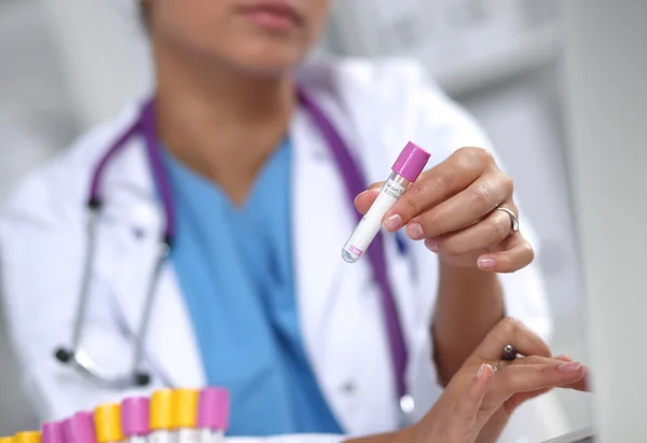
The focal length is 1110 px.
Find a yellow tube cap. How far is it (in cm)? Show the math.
Location: (184, 407)
Edge pixels: (182, 427), (187, 389)
Span in pixels = √((187 − 182)² + (427 − 389)²) = 38 px
Physical span ≈ 2.4 cm
Distance = focal length × physical span ÷ span in pixels = 1110 × 2.4 ÷ 38 = 70.1 cm
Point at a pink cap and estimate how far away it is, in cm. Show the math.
Location: (214, 409)
Edge pixels: (212, 429), (215, 387)
Span in pixels = √((215 − 212)² + (429 − 387)²) = 42 px
Physical span ≈ 2.7 cm
Distance = focal length × physical span ÷ span in pixels = 1110 × 2.7 ÷ 42 = 71.4 cm
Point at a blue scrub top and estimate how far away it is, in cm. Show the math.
Location: (247, 299)
Edge pixels: (167, 152), (279, 432)
Span in pixels = √((279 − 167)² + (432 − 152)²) = 302 px
Physical span ≈ 27.8 cm
Distance = focal length × physical span ÷ span in pixels = 1110 × 27.8 ÷ 302 = 102.2 cm
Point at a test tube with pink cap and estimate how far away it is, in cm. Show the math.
Location: (386, 199)
Edge pixels: (346, 261), (420, 147)
Span in pixels = √((420 − 346)² + (261 − 147)²) = 136 px
Physical span ≈ 8.1 cm
Distance = focal length × physical span ÷ span in pixels = 1110 × 8.1 ÷ 136 = 66.1 cm
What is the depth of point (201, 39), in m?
1.046
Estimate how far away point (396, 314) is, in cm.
95.2
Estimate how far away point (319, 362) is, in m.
0.982
